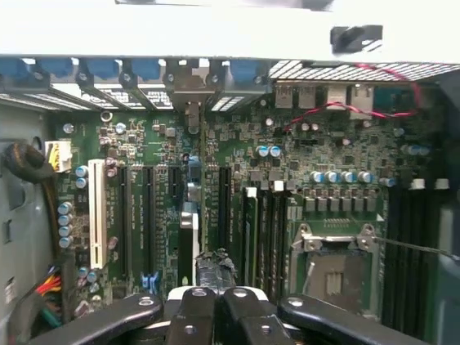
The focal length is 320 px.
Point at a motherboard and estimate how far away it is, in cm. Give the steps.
Location: (259, 193)
Opposite edges: (59, 198), (389, 202)
Apparent span = sqrt((389 - 59)^2 + (202 - 198)^2) = 330 px
Actual span: about 27.5 cm
Depth = focal length * actual span / apparent span = 320 * 27.5 / 330 = 26.7 cm
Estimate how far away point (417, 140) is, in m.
0.267
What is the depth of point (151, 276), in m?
0.262
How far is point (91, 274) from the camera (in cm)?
26.1
